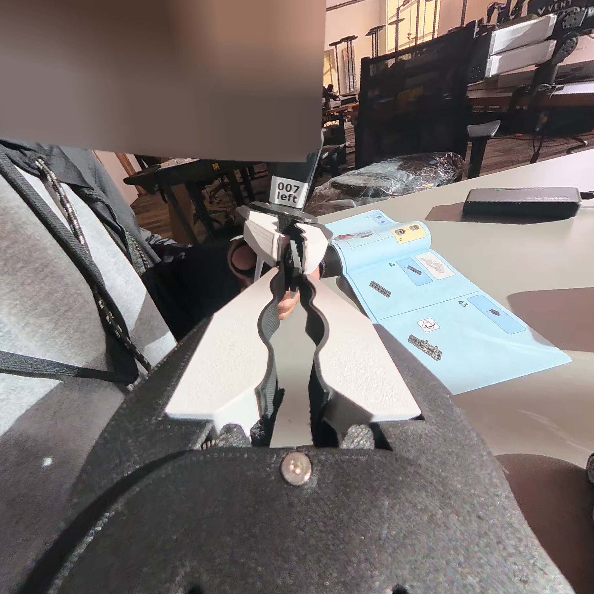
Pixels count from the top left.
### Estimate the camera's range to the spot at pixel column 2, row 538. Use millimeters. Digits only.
118

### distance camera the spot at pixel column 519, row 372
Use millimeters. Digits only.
201

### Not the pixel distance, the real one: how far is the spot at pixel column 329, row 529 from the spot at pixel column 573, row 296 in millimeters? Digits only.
335

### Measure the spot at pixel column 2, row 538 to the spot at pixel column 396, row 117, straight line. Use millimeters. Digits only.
1524

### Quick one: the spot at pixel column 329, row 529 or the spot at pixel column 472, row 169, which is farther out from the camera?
spot at pixel column 472, row 169

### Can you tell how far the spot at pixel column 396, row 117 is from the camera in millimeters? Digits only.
1152

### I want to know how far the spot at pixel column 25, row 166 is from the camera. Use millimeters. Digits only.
172

